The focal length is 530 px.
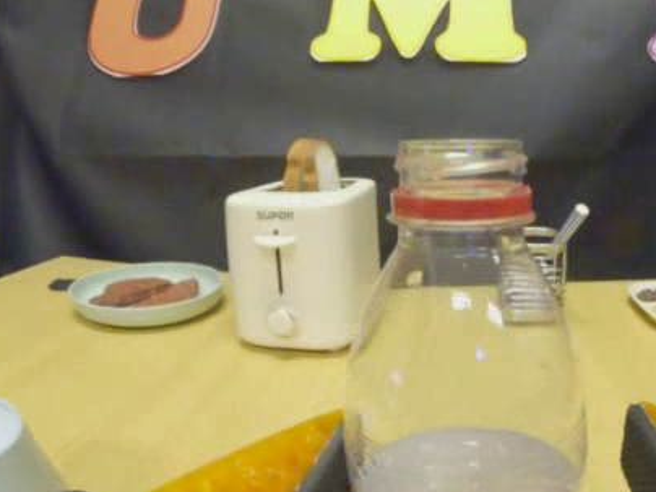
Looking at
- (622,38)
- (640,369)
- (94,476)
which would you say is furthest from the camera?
(622,38)

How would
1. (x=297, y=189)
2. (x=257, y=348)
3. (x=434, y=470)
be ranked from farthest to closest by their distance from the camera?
(x=297, y=189)
(x=257, y=348)
(x=434, y=470)

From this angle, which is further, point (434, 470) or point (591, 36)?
point (591, 36)

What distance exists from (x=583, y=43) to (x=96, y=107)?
861 millimetres

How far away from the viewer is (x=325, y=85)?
80.6 cm

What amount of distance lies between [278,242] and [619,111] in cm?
59.2

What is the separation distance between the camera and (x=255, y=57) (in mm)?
825

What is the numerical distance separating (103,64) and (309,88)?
1.399ft

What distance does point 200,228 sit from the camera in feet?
2.89

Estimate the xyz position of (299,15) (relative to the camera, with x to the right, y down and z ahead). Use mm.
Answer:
(-69, -425, 803)

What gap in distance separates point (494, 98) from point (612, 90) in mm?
192

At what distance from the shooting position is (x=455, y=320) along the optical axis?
10.4 centimetres

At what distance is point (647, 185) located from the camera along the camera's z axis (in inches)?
28.37

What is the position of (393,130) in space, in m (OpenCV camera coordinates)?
(0.095, -0.201, 0.791)

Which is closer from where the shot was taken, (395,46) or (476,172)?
(476,172)

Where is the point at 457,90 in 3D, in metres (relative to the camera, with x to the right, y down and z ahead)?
(0.188, -0.274, 0.764)

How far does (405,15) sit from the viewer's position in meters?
0.77

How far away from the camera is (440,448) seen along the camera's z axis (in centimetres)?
10.1

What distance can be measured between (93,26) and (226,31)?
0.31 meters

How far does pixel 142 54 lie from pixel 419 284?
93.4 cm

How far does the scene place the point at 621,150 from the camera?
722 mm

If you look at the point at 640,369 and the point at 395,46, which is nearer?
the point at 640,369

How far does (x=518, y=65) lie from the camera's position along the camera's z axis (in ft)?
2.42
